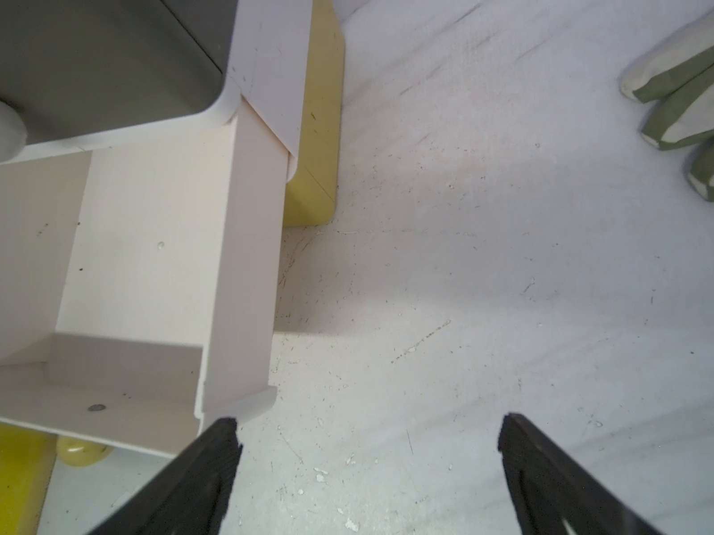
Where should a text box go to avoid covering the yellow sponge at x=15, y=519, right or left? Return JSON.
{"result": "right"}
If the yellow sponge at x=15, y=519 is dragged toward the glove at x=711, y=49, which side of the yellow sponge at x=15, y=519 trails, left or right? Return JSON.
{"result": "left"}
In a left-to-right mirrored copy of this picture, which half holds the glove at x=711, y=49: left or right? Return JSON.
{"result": "left"}
